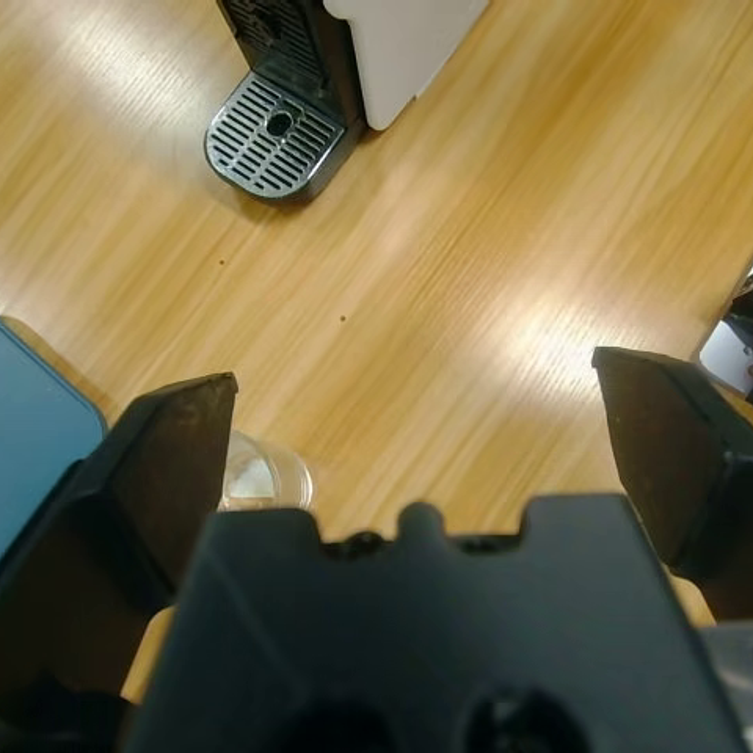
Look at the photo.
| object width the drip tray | 9 centimetres |
